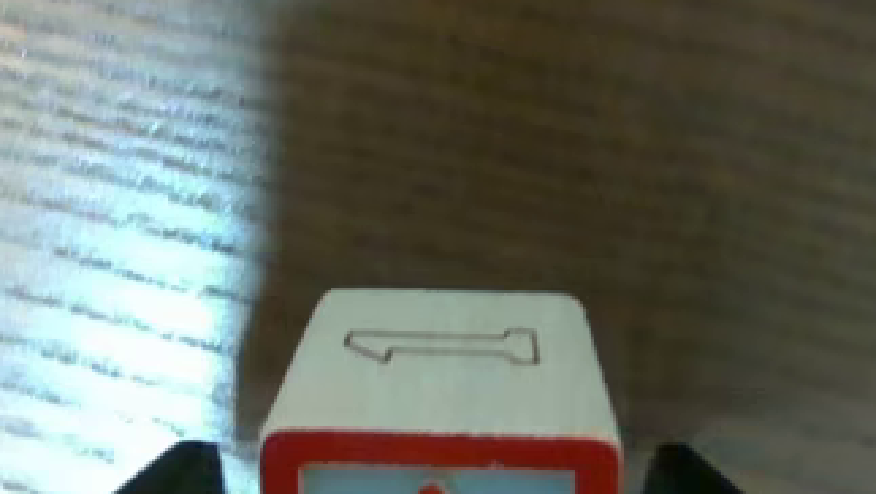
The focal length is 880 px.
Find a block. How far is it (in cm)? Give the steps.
Pixel: (438, 435)
Edge pixels: (261, 477), (619, 477)
Size in pixels = 619 − 261 = 358 px
Real size ≈ 2.9 cm
Distance = focal length × real size / size in pixels = 880 × 2.9 / 358 = 7.1 cm
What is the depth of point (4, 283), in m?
0.102
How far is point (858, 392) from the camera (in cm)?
10.0
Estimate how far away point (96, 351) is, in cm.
10.4
